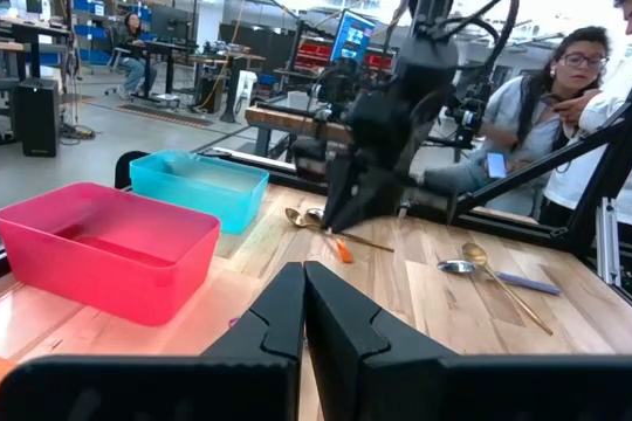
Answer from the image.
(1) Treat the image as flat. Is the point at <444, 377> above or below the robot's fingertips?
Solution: below
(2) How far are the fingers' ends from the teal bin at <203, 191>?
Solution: 0.430 meters
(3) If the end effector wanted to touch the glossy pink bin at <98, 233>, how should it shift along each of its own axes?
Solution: left by 0.220 meters; down by 0.121 meters; forward by 0.323 meters
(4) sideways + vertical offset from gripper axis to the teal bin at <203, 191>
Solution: left by 0.106 meters; down by 0.093 meters
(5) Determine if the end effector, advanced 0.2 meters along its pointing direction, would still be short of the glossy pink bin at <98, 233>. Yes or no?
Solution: yes
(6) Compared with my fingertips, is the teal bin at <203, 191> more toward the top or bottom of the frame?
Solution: top
